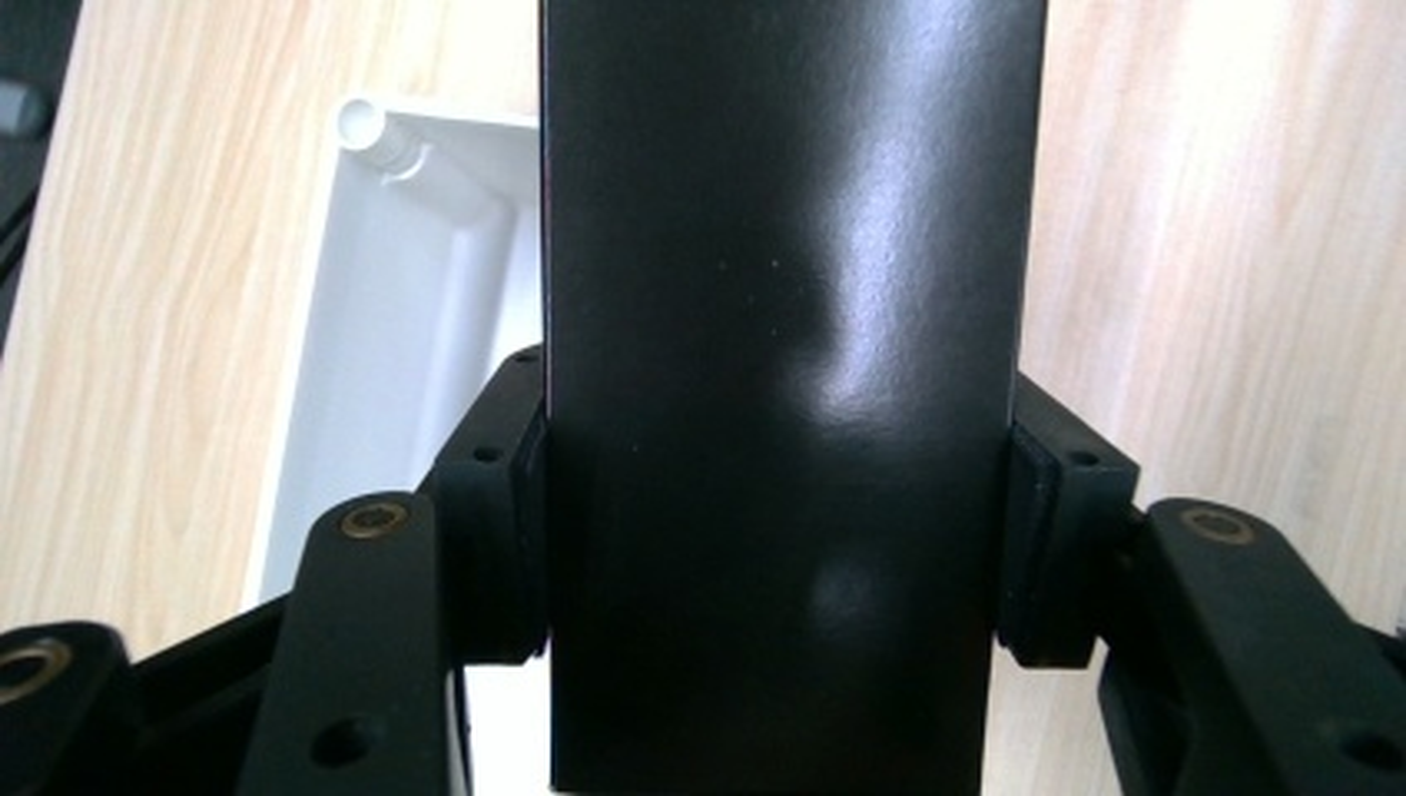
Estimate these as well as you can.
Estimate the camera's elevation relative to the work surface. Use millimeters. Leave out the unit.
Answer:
291
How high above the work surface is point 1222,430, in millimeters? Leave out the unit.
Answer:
0
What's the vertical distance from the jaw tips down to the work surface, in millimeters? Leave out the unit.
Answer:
179
